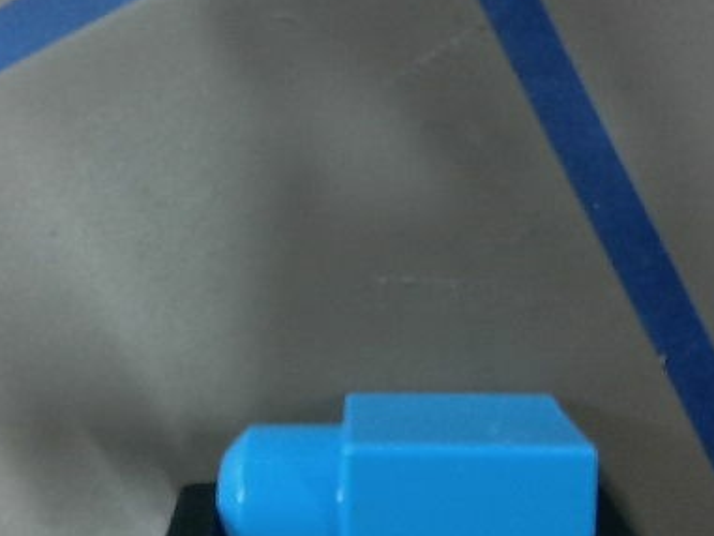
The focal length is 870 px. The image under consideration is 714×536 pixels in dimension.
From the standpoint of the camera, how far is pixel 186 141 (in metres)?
0.156

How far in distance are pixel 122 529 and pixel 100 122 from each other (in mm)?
76

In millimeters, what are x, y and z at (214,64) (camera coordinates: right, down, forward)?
(-26, -37, 154)

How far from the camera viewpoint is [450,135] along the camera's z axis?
0.518 ft

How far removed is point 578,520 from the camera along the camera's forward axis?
0.444 ft

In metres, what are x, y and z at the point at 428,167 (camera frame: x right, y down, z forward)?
(0.013, -0.018, 0.158)

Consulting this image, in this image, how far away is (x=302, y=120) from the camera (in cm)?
15.6

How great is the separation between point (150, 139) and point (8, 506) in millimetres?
74

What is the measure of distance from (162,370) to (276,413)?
2.3 centimetres

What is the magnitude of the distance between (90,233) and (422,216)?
2.40 inches

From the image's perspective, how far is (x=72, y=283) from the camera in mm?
159

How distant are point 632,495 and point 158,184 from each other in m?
0.106

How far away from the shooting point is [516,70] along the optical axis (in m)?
0.157

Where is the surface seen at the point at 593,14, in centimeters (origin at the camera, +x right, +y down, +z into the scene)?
(4.3, -4.6, 15.5)

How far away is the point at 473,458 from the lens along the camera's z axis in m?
0.135

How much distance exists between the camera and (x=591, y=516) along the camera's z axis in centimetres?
13.5

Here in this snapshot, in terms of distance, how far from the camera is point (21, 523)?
0.542ft

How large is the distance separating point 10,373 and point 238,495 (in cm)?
5.1
